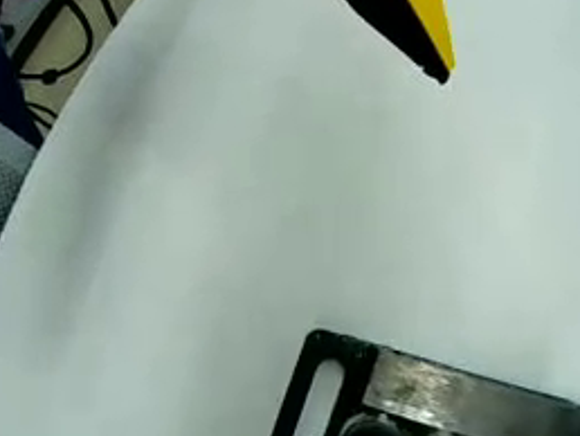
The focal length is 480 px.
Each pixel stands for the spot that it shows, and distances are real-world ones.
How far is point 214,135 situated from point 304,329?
105mm

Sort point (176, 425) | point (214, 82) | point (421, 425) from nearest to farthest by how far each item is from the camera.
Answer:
1. point (421, 425)
2. point (176, 425)
3. point (214, 82)

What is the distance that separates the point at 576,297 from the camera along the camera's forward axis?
18.3 cm

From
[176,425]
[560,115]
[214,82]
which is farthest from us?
[214,82]

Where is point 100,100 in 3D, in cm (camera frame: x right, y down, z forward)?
(-11.2, -6.7, 25.6)

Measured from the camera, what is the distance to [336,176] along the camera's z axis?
21.8 cm

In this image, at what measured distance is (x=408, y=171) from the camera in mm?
214

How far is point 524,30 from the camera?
0.234m

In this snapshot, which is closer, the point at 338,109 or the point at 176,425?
the point at 176,425

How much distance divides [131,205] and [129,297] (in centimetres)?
4.6

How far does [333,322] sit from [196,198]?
0.285 feet

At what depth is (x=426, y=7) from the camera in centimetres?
12.2

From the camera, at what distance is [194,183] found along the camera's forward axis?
0.748ft

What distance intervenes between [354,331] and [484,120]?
0.121 meters

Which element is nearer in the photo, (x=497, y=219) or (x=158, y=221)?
(x=497, y=219)

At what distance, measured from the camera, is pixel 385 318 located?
0.194m

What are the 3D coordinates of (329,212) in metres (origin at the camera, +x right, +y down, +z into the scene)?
(0.018, -0.002, 0.213)

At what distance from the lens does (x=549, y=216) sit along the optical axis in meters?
0.197

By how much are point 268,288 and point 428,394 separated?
87 mm

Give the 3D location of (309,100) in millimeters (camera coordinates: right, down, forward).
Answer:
(9, -59, 235)

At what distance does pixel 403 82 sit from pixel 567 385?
167mm

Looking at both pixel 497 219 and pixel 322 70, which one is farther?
pixel 322 70

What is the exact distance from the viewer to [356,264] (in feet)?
0.668
